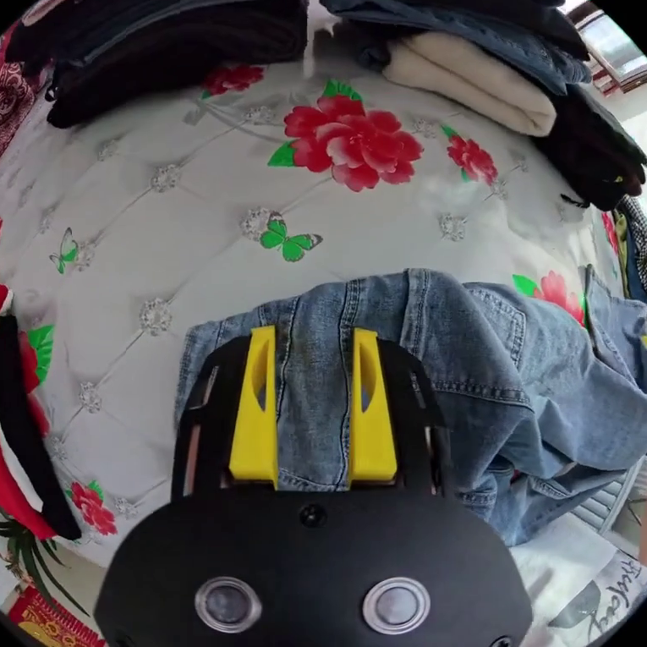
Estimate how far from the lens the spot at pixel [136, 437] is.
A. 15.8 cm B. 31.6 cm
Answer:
A
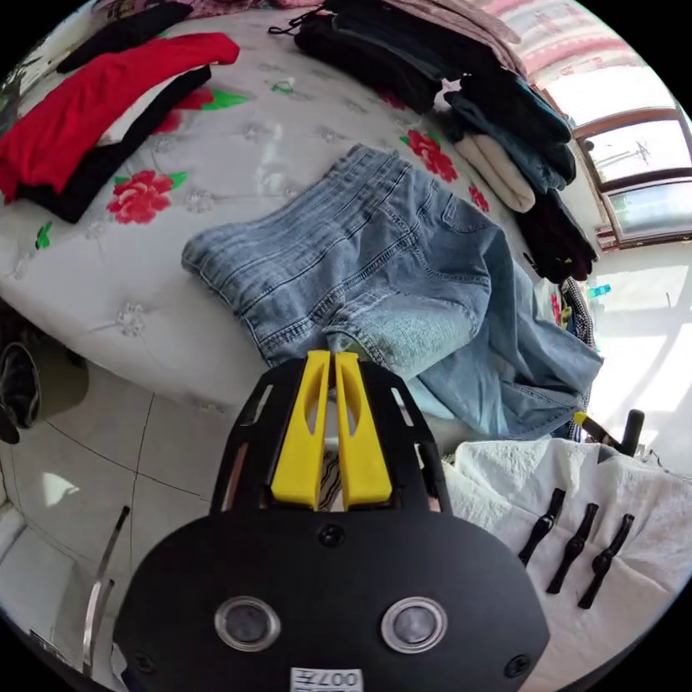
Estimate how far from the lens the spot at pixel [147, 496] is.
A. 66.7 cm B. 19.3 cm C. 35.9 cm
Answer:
A
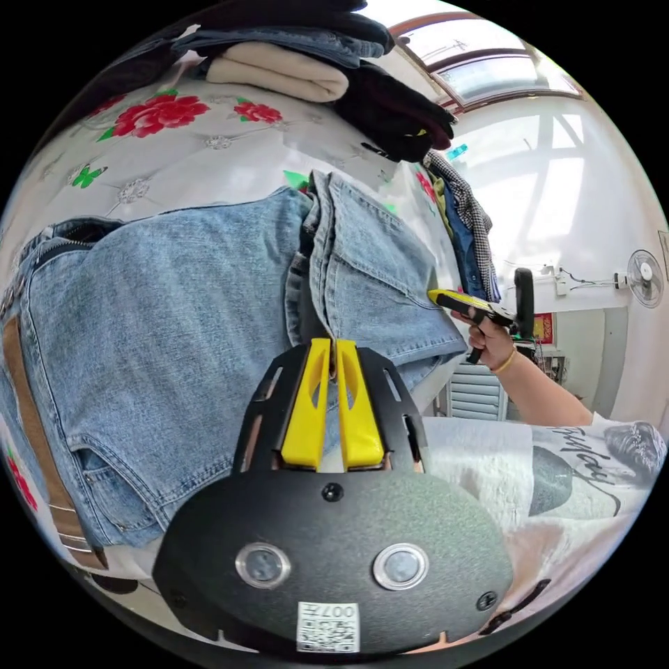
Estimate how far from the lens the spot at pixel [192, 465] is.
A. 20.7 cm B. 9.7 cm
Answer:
B
